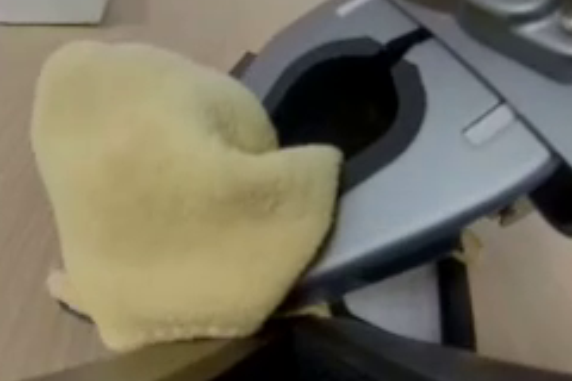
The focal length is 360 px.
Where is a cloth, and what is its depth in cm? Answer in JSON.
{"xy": [163, 198], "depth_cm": 8.3}
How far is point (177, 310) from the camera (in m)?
0.086
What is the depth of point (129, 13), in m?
0.291
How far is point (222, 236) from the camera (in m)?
0.089
